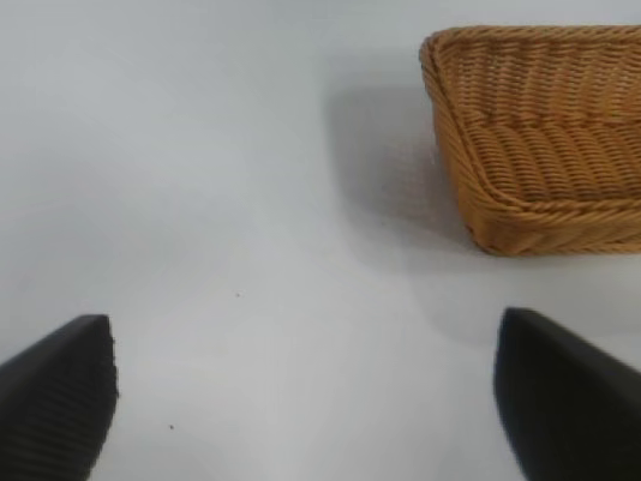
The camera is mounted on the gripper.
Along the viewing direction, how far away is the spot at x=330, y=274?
17.5 inches
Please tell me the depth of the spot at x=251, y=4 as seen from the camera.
25.0 inches
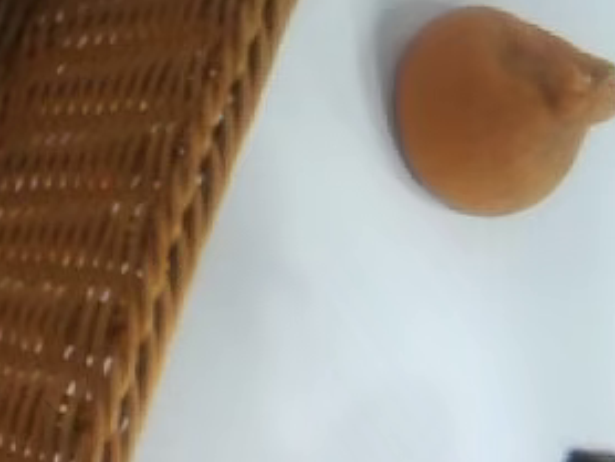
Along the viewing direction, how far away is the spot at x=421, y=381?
17.6 inches
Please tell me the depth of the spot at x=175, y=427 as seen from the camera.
14.5 inches
